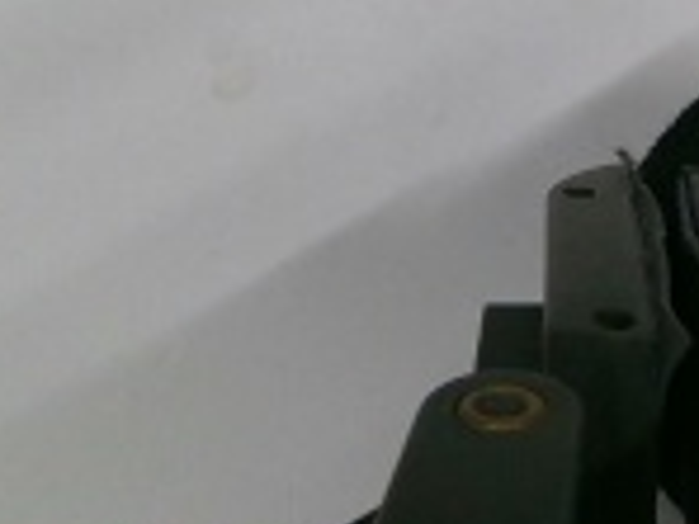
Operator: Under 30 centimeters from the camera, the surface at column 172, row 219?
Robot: yes
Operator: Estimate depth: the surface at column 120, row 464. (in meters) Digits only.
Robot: 0.129
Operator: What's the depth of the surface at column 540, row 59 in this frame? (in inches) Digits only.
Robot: 5.3
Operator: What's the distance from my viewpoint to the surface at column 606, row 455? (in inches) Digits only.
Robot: 3.3
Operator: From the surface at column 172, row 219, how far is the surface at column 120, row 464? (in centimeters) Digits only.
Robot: 3.0
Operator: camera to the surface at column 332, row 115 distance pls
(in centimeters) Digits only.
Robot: 13.6
